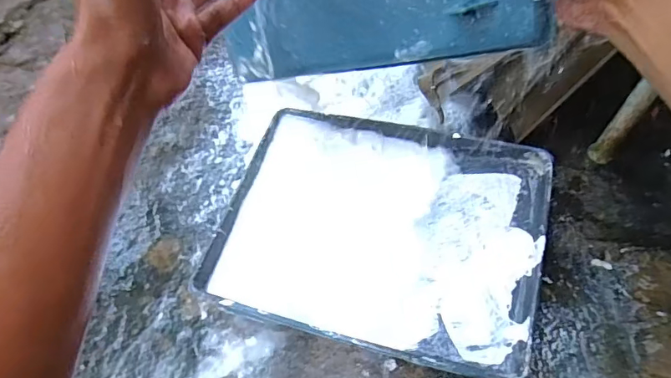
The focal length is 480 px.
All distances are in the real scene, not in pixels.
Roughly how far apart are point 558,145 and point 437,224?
19.9 cm

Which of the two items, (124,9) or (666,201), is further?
(666,201)

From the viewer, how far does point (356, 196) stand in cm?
60.8

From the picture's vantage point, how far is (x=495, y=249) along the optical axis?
1.715 feet

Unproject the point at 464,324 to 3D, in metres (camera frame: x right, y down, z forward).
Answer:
(0.134, 0.141, 0.490)

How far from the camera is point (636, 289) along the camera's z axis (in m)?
0.491

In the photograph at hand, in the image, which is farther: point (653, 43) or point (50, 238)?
point (653, 43)

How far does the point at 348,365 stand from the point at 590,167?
1.173 ft

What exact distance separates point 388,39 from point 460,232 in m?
0.228

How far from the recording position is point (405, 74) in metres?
0.760

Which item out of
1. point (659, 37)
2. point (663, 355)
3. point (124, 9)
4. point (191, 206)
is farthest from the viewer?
point (191, 206)

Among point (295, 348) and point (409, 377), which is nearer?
point (409, 377)

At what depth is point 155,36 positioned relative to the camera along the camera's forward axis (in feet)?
0.880

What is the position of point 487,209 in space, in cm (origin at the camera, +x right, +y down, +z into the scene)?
(17.8, 2.4, 55.4)

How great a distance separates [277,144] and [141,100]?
37.4cm

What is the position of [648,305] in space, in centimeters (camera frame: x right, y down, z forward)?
(32.3, 12.0, 47.7)

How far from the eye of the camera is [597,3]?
346 millimetres

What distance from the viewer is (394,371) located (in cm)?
51.6

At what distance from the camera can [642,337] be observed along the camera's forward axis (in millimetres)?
465

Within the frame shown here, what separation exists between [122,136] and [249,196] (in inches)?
13.90

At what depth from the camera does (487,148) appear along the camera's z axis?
588 millimetres

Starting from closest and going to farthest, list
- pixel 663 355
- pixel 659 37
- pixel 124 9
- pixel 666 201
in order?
pixel 124 9 → pixel 659 37 → pixel 663 355 → pixel 666 201

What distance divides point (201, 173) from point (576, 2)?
20.06 inches
